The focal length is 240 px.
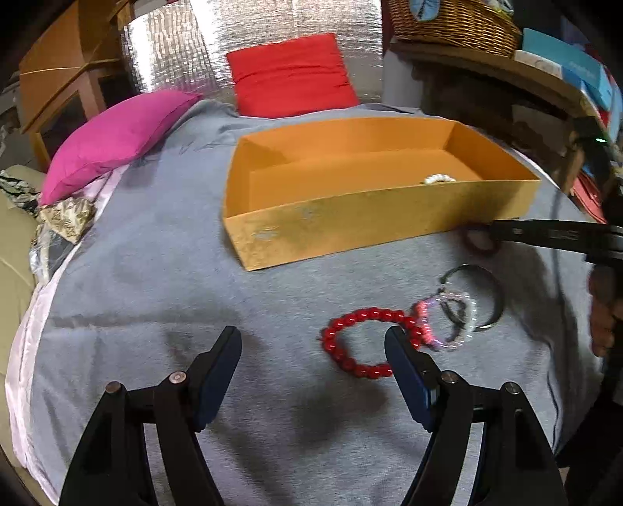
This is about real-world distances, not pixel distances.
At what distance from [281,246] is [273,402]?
0.121 metres

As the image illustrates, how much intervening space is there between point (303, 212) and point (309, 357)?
10.5 cm

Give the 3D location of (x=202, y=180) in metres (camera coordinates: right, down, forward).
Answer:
(-0.179, -0.142, 0.347)

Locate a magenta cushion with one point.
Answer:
(116,136)

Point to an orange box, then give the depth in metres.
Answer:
[350, 221], 0.188 metres

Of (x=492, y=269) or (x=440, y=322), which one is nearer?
(x=440, y=322)

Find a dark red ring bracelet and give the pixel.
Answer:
(481, 239)

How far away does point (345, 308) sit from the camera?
0.180 meters

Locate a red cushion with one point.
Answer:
(292, 76)

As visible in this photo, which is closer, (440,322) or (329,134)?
(440,322)

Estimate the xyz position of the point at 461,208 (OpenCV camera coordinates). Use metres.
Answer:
(0.148, -0.058, 0.196)

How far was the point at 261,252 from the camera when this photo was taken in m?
0.196

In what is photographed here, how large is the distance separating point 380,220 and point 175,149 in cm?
47.5

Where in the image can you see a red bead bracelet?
(366,341)

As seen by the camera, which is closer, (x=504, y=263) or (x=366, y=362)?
(x=366, y=362)

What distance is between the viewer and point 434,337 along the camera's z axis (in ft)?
0.500

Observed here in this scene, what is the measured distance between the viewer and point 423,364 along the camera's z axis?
79 millimetres

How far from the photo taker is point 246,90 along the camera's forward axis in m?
0.607

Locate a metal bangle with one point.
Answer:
[478, 296]

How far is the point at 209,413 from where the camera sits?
0.220ft

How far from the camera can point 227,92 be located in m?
0.715

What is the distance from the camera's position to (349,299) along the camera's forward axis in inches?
7.25

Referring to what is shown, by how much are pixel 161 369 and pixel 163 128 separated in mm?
475
